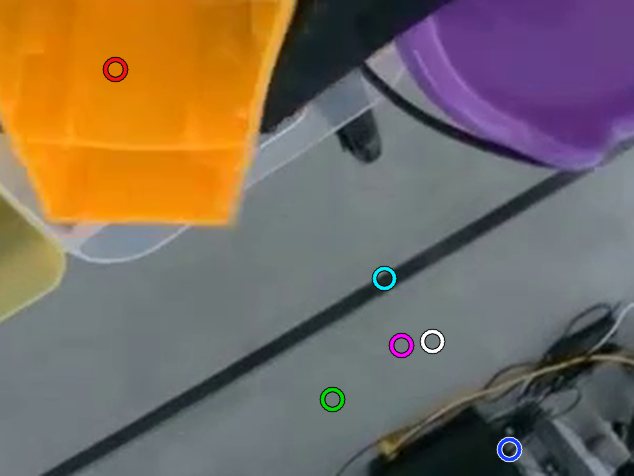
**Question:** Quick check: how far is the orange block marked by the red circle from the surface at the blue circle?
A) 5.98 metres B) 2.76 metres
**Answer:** B) 2.76 metres

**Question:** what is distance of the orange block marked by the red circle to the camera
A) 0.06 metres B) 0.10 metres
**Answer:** B) 0.10 metres

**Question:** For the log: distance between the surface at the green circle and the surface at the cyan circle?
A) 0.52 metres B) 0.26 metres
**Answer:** A) 0.52 metres

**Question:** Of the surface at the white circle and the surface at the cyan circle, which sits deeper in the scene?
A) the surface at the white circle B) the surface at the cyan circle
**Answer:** A) the surface at the white circle

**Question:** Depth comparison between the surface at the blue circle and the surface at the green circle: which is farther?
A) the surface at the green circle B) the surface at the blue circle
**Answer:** B) the surface at the blue circle

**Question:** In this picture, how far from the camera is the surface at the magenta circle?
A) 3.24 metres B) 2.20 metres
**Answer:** B) 2.20 metres

